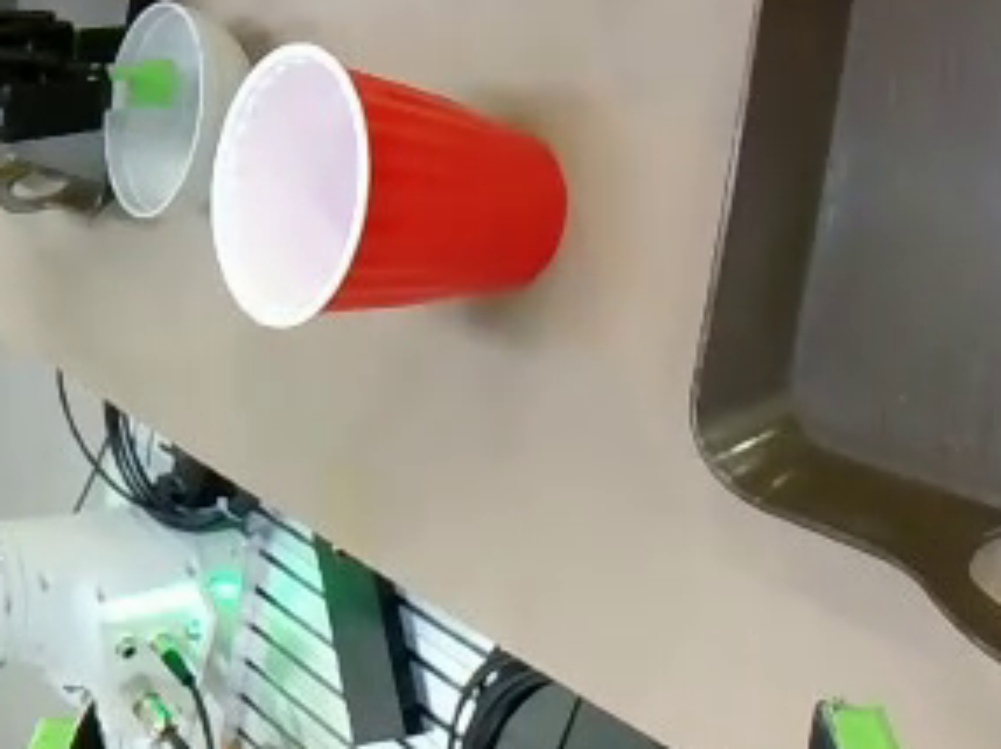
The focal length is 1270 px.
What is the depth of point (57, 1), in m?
0.82
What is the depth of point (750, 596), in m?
0.41
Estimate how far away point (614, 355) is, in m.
0.46
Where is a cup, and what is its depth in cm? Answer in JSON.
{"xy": [365, 194], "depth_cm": 39.8}
